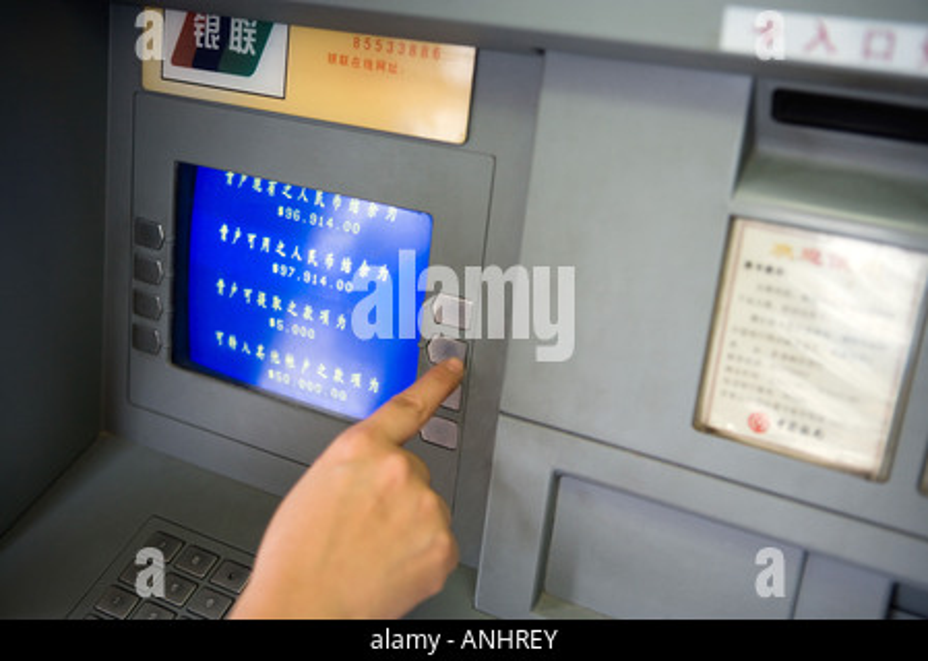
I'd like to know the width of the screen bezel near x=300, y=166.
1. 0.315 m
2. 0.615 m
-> 1.
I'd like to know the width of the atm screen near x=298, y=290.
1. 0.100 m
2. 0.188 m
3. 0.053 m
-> 2.
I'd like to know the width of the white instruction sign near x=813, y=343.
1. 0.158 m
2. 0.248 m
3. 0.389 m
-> 1.
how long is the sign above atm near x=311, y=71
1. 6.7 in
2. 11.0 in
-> 2.
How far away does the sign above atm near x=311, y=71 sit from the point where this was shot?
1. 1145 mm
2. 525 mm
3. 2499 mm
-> 1.
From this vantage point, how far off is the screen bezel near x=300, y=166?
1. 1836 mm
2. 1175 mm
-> 2.
